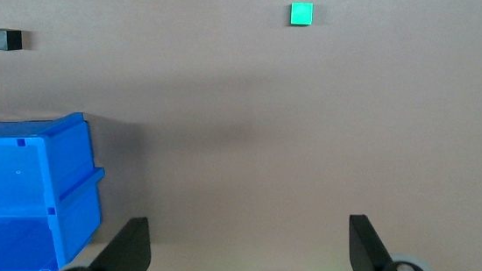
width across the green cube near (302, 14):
39mm
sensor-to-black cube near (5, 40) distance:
595mm
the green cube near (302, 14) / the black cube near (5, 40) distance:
526mm
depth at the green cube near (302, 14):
577mm
